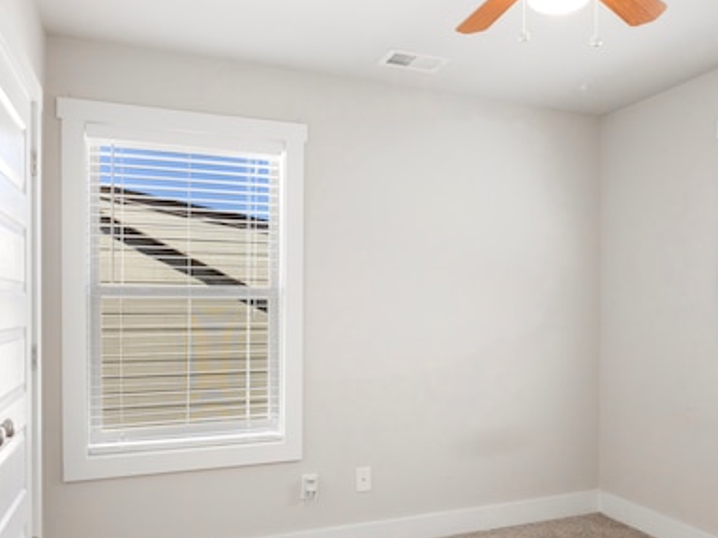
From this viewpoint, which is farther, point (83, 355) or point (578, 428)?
point (578, 428)

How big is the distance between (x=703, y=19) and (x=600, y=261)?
1664 millimetres

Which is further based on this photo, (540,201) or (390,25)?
(540,201)

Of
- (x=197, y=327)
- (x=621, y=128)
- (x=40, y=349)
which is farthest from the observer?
(x=621, y=128)

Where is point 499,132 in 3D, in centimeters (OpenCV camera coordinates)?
(84, -80, 386)

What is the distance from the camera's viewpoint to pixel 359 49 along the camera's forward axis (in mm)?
3193

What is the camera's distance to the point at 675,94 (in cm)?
353

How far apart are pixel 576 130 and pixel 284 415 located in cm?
251

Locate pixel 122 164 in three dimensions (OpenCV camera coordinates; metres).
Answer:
(-1.11, -0.49, 3.20)

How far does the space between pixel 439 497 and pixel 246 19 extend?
8.67 ft

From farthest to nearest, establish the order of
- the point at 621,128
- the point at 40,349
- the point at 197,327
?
the point at 621,128 > the point at 197,327 > the point at 40,349

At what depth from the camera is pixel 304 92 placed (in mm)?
3474

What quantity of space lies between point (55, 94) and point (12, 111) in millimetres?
871

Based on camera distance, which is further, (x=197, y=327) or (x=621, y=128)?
(x=621, y=128)

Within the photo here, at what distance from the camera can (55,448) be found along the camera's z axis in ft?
9.76

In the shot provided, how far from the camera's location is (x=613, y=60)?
3213 millimetres

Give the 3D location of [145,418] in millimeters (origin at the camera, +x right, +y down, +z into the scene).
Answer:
(-1031, 733, 3163)

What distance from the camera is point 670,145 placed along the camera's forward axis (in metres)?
3.55

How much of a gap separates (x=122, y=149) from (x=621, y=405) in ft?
10.3

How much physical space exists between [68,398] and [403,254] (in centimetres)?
182

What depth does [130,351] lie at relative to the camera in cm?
316

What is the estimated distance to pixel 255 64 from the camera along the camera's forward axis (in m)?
3.40

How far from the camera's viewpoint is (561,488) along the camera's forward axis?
3.88 m
